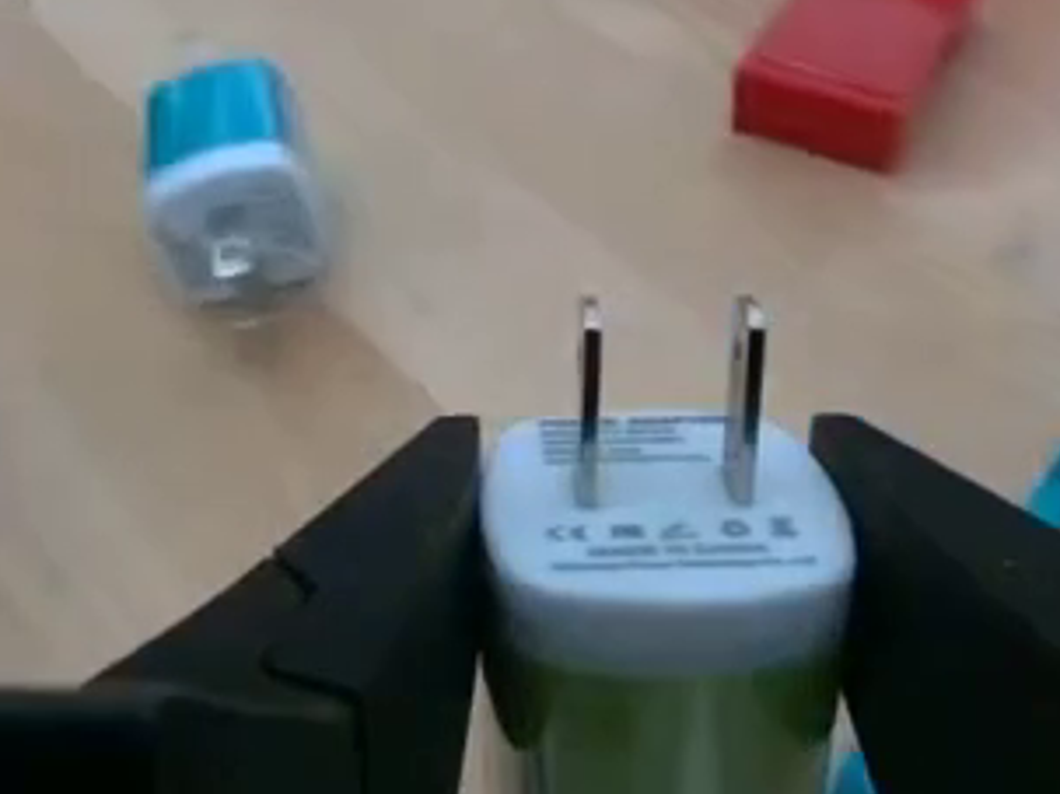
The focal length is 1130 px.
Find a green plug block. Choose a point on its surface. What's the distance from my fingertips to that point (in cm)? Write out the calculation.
Where the fingertips would meet: pixel (644, 461), depth ≈ 10.9 cm
Green plug block: pixel (659, 578), depth ≈ 8.4 cm
Ahead = object depth - fingertip depth = 8.4 - 10.9 = -2.5 cm
Right of the fingertips ≈ -0.1 cm
Down from the fingertips ≈ 0.4 cm
Straight-line distance = √(ahead² + right² + down²) = √((-2.5)² + (-0.1)² + 0.4²) = 2.5 cm
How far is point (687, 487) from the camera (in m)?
0.094
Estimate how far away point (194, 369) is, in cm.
20.3
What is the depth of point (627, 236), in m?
0.221
